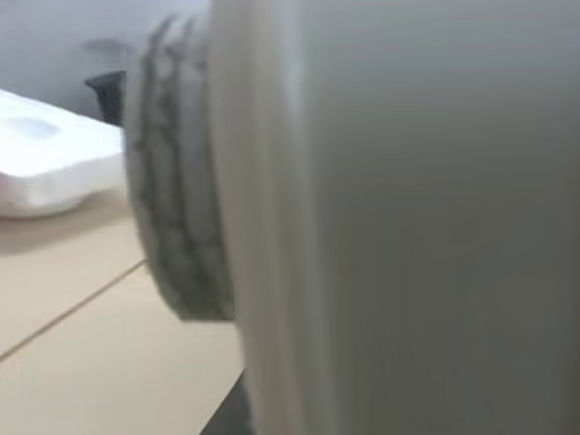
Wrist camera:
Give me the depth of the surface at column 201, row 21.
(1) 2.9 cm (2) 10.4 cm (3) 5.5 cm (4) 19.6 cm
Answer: (3) 5.5 cm
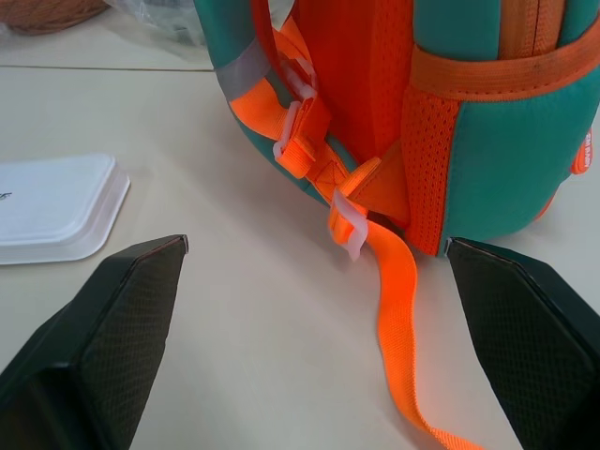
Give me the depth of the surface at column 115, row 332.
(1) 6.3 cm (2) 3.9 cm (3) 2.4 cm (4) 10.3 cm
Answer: (1) 6.3 cm
